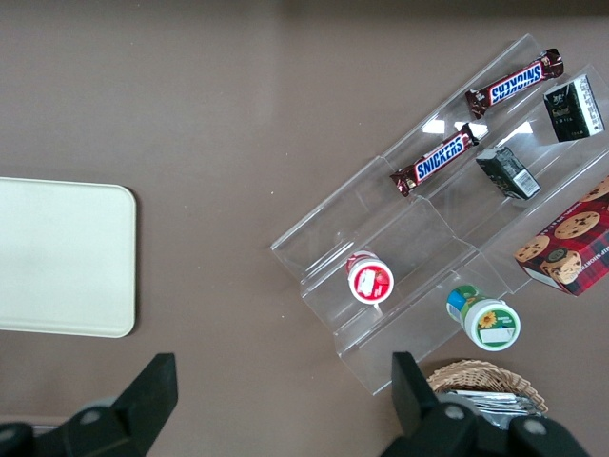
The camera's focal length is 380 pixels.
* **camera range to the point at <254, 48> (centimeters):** 57
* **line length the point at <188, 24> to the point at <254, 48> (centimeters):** 10
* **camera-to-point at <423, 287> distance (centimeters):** 51
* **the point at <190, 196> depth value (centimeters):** 60
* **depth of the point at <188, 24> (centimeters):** 57
